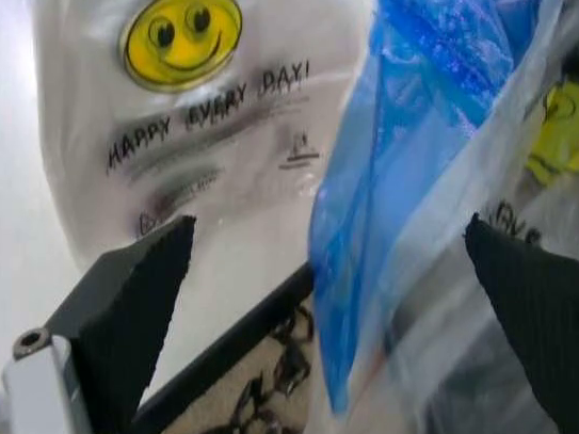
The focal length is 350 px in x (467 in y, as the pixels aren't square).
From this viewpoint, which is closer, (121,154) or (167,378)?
(121,154)

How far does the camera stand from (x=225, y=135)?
0.370m

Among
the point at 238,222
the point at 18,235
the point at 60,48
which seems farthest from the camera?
the point at 238,222

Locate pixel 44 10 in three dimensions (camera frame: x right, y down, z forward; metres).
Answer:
(-0.151, -0.096, 0.220)

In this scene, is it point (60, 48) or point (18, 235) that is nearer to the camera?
point (60, 48)

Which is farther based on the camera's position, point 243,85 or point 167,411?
point 167,411

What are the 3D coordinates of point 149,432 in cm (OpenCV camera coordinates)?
(-18.6, 21.6, 46.0)

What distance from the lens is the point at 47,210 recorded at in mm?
326

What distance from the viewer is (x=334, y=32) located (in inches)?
13.53

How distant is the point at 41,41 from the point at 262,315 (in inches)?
14.83

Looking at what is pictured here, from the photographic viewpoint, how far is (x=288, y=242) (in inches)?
20.57

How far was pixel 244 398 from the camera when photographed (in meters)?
0.481

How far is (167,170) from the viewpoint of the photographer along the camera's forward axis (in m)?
0.369

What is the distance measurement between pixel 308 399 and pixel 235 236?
0.194 metres

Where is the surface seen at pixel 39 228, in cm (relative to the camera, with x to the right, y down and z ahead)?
(-23.1, 0.8, 32.6)

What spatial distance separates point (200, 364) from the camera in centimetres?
48.2

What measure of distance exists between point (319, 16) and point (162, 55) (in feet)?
0.492

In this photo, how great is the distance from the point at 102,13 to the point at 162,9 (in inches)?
1.92

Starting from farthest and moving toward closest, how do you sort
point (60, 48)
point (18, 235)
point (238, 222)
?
point (238, 222), point (18, 235), point (60, 48)

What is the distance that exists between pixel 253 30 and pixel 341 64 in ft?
0.305

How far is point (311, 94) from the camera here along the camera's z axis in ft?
1.203

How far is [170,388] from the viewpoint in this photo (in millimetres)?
465

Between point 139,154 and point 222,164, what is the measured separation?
8.4 centimetres
